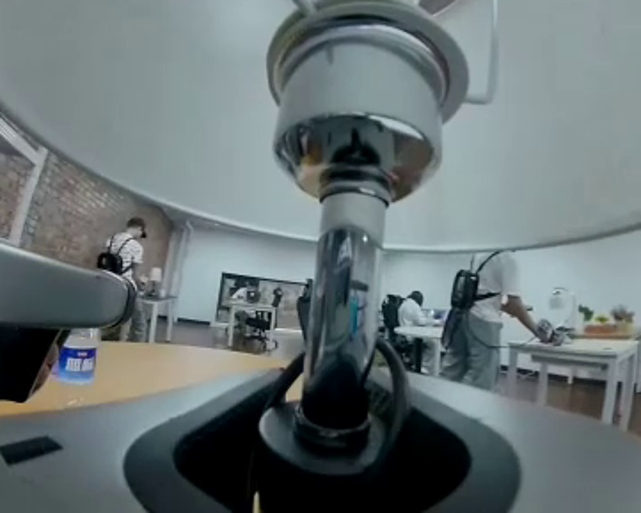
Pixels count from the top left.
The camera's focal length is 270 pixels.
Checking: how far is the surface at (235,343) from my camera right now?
roughly 4.28 m
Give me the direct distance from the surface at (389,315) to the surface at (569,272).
roughly 2.29 m
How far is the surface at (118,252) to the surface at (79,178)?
roughly 0.76 m
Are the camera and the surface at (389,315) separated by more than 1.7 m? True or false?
true
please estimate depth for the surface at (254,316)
roughly 4.33 m
